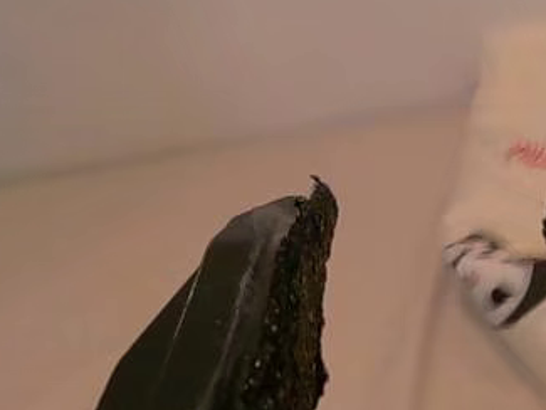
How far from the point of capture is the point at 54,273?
898 millimetres

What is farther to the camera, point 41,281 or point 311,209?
point 41,281

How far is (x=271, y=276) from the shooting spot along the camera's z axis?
2.95 inches

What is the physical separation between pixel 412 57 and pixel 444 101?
7.3 cm

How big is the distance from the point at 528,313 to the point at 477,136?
1.025ft

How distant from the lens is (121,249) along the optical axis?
2.883 ft

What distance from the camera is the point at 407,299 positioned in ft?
2.023

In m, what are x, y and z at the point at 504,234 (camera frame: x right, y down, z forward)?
(0.200, 0.026, 0.571)

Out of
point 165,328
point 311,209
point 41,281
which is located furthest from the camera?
point 41,281

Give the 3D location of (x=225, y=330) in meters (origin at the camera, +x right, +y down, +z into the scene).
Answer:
(-0.004, 0.012, 0.068)

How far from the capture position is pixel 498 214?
0.599 metres

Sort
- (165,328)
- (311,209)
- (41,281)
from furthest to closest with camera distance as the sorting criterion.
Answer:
(41,281) > (311,209) > (165,328)

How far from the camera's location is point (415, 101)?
2.935 feet

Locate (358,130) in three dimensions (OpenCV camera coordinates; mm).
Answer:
(115, -100, 910)

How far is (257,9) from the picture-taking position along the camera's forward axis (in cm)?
88.1

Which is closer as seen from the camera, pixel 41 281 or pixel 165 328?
pixel 165 328

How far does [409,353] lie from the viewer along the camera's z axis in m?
0.567

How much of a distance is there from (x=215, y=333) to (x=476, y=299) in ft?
1.515

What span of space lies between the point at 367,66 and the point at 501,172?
11.64 inches

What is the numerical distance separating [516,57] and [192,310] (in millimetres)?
797

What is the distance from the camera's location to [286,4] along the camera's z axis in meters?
0.867
